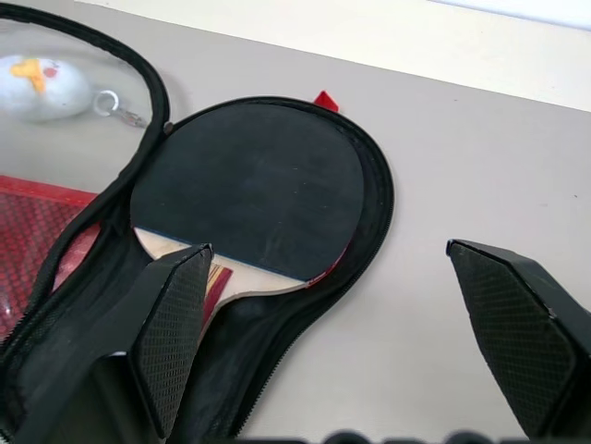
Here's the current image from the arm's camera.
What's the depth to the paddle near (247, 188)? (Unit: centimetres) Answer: 25.8cm
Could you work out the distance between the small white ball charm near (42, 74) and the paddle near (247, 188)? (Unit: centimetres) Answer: 19.6cm
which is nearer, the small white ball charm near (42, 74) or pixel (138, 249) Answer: pixel (138, 249)
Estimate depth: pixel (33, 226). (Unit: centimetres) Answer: 22.2cm
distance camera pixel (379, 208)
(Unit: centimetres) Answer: 25.9cm
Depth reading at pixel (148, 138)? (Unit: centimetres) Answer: 27.0cm
